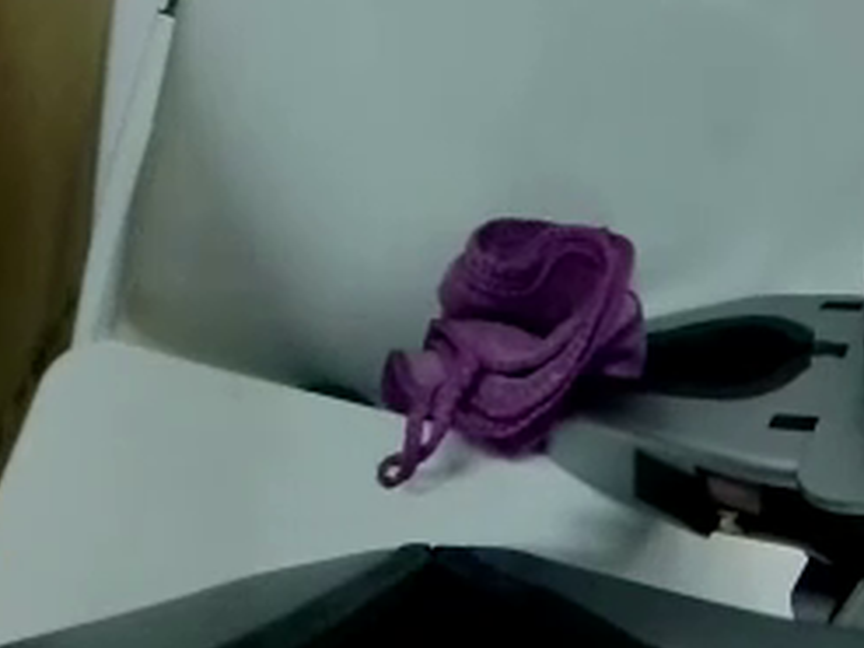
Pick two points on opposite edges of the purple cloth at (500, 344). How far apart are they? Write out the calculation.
Physical span ≈ 7.0 cm
Edges: (474, 237), (527, 451)
Apparent span = √((527 - 474)² + (451 - 237)²) = 220 px
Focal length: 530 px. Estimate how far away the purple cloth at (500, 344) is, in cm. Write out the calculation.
Depth = focal length · physical span / apparent span = 530 · 7.0 / 220 = 16.9 cm
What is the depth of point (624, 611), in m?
0.071
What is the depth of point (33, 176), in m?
0.272
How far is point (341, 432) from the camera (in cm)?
15.9
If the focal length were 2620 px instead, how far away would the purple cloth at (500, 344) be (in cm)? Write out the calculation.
Depth = focal length · physical span / apparent span = 2620 · 7.0 / 220 = 83.4 cm
